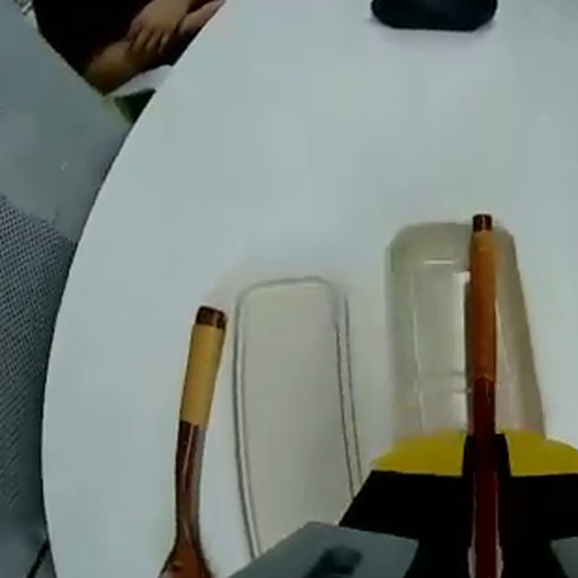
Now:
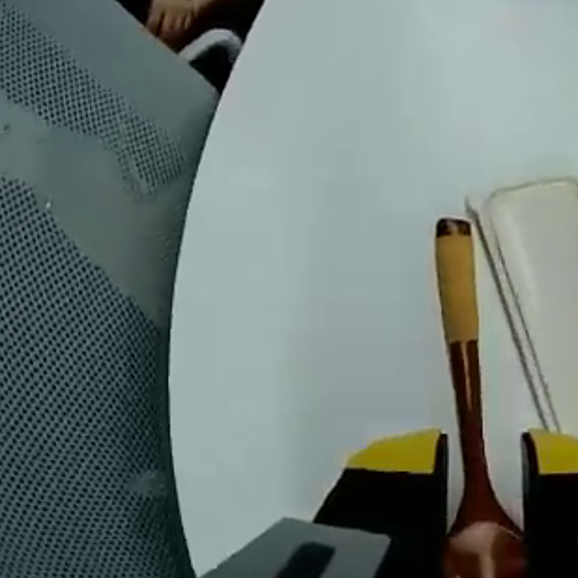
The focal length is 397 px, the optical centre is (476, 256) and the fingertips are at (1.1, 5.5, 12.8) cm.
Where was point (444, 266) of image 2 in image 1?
[193, 353]
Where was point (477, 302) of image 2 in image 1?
[213, 391]
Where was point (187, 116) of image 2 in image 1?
[97, 155]
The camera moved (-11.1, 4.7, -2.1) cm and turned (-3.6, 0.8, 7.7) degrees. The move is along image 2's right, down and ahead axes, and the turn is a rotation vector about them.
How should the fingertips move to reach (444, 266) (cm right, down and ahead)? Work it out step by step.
In image 1: (193, 353)
Lens distortion: too large to triangulate
Estimated depth ≈ 16.5 cm
Right of the camera = (x − centre x) × depth ÷ focal length = (444 − 476) × 16.5 ÷ 397 = -1.3 cm
Down from the camera = (y − centre y) × depth ÷ focal length = (266 − 256) × 16.5 ÷ 397 = 0.4 cm
Offset = (right, down, depth) − fingertips = (-1.3, 0.4, 16.5) − (1.1, 5.5, 12.8) = (-2.4, -5.1, 3.7) cm
Between the fingers? no
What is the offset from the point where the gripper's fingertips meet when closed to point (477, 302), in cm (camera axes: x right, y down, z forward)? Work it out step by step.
In image 1: (213, 391)
Lens distortion: too large to triangulate
Estimated depth ≈ 16.3 cm
Right of the camera = (x − centre x) × depth ÷ focal length = (477 − 476) × 16.3 ÷ 397 = 0.0 cm
Down from the camera = (y − centre y) × depth ÷ focal length = (302 − 256) × 16.3 ÷ 397 = 1.9 cm
Offset = (right, down, depth) − fingertips = (0.0, 1.9, 16.3) − (1.1, 5.5, 12.8) = (-1.1, -3.6, 3.5) cm
Between the fingers? no
